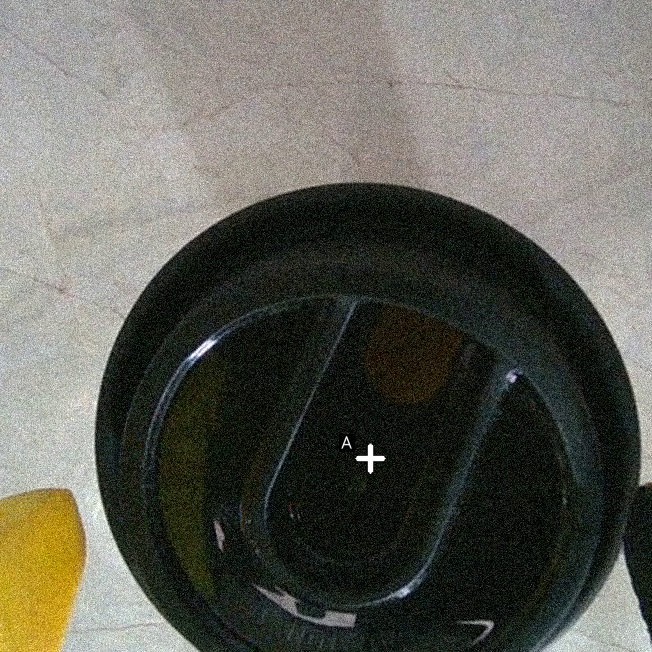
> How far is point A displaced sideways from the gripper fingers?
Should be 2 mm to the right.
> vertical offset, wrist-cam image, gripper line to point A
Looks like 6 mm up.
